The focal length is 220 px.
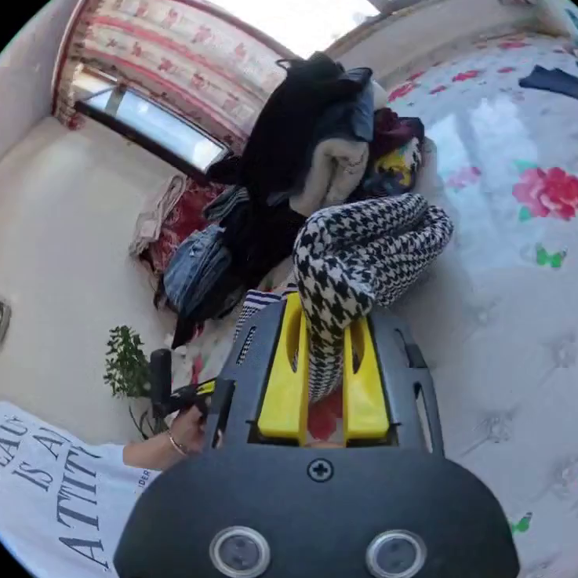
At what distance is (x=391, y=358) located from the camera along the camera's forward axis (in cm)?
7.3

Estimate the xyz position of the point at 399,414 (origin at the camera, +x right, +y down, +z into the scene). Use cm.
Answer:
(3.3, 3.8, 5.5)

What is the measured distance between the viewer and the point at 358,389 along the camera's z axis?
6.6 cm

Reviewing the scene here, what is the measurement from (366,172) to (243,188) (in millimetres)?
343

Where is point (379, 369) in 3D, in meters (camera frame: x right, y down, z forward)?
(0.032, 0.029, 0.071)

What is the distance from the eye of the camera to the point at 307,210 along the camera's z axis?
52.8cm

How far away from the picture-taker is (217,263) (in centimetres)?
73.3

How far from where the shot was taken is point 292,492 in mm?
37

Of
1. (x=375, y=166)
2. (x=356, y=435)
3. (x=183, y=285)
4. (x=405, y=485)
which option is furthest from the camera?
(x=183, y=285)

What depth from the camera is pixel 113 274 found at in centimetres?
128.0

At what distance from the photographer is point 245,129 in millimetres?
1372

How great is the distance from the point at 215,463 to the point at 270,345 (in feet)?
0.159

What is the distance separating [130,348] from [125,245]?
2.659 ft

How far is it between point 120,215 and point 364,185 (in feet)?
5.725

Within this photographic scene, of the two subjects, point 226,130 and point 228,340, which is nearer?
point 228,340

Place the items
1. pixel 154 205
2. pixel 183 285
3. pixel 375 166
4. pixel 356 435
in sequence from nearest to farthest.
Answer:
pixel 356 435 < pixel 375 166 < pixel 183 285 < pixel 154 205

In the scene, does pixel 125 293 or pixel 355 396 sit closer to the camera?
pixel 355 396

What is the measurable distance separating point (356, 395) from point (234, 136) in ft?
5.965

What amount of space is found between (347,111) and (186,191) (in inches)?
53.95

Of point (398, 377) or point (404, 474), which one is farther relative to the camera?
point (398, 377)

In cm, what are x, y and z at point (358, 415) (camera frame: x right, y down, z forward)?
(2.1, 3.8, 5.8)

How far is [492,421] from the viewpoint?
14.4 cm

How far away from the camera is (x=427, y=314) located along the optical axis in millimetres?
257
